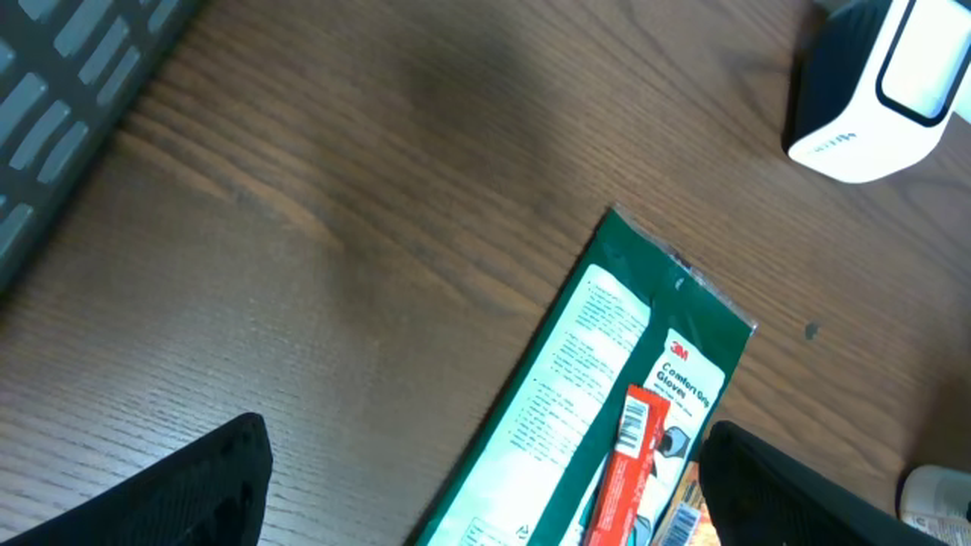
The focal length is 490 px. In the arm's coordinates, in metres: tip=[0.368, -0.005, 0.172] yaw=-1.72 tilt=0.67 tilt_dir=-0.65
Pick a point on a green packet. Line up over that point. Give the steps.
Green packet: at (642, 326)
Spot straight below the gripper: (364, 375)
Offset right in the image ≈ 0.169 m
Offset up in the image ≈ 0.028 m
Image right, in the arm's axes = (cos(yaw), sin(yaw)) = (cos(-1.72), sin(-1.72)) = (-0.149, -0.989)
Image up, in the arm's axes = (-sin(yaw), cos(yaw)) = (0.989, -0.149)
Move = offset right × image right + offset up × image up = 0.169 × (-0.149, -0.989) + 0.028 × (0.989, -0.149) = (0.003, -0.171) m
Target = tip + move = (0.368, -0.005) + (0.003, -0.171) = (0.371, -0.176) m
Length of the move = √(0.003² + (-0.171)²) = 0.171 m
Already lined up (within 0.02 m)? 0.171 ≥ 0.02, so no
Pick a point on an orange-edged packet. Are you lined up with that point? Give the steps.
Orange-edged packet: at (645, 407)
Spot straight below the gripper: (364, 375)
Offset right in the image ≈ 0.167 m
Offset up in the image ≈ -0.020 m
Image right, in the arm's axes = (cos(yaw), sin(yaw)) = (cos(-1.72), sin(-1.72)) = (-0.149, -0.989)
Image up, in the arm's axes = (-sin(yaw), cos(yaw)) = (0.989, -0.149)
Move = offset right × image right + offset up × image up = 0.167 × (-0.149, -0.989) + (-0.020) × (0.989, -0.149) = (-0.045, -0.162) m
Target = tip + move = (0.368, -0.005) + (-0.045, -0.162) = (0.323, -0.167) m
Length of the move = √((-0.045)² + (-0.162)²) = 0.168 m
Lined up (within 0.02 m)? 0.168 ≥ 0.02, so no
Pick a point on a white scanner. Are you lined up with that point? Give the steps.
White scanner: at (885, 67)
Spot straight below the gripper: (364, 375)
Offset right in the image ≈ 0.327 m
Offset up in the image ≈ 0.206 m
Image right, in the arm's axes = (cos(yaw), sin(yaw)) = (cos(-1.72), sin(-1.72)) = (-0.149, -0.989)
Image up, in the arm's axes = (-sin(yaw), cos(yaw)) = (0.989, -0.149)
Move = offset right × image right + offset up × image up = 0.327 × (-0.149, -0.989) + 0.206 × (0.989, -0.149) = (0.155, -0.354) m
Target = tip + move = (0.368, -0.005) + (0.155, -0.354) = (0.523, -0.359) m
Length of the move = √(0.155² + (-0.354)²) = 0.386 m
Lined up (within 0.02 m)? 0.386 ≥ 0.02, so no
